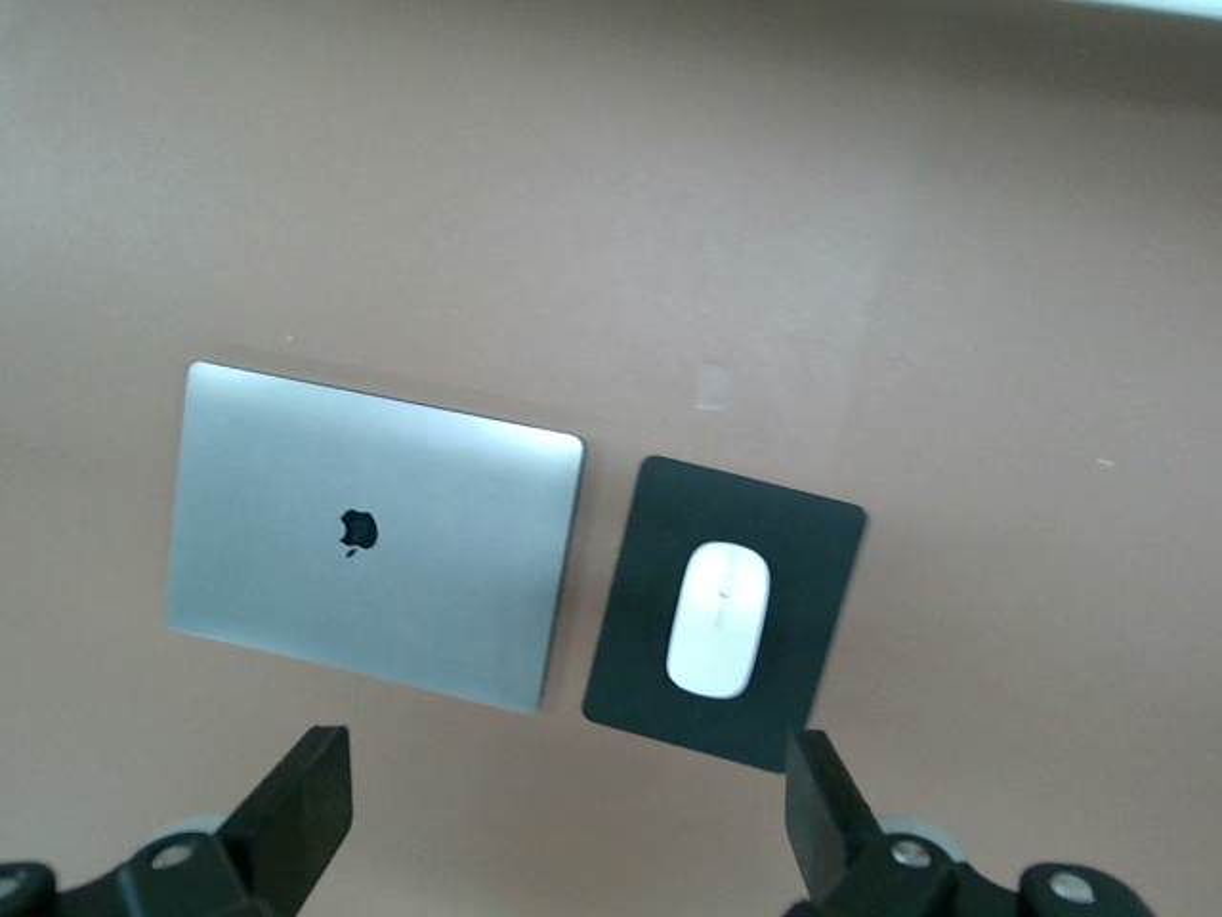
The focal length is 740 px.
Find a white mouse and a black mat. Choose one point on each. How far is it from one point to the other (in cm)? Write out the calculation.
White mouse: pixel (720, 618), depth ≈ 53.3 cm
Black mat: pixel (648, 553), depth ≈ 53.5 cm
Offset in the image plane ≈ 7.0 cm
Depth offset = 53.5 − 53.3 = 0.2 cm
Total distance = √(offset in the image plane² + depth offset²) = √(7.0² + 0.2²) = 7.0 cm
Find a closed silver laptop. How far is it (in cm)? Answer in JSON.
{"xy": [371, 553], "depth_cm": 55.0}
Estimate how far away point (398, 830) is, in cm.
59.1
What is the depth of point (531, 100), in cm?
50.4
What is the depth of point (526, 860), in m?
0.581
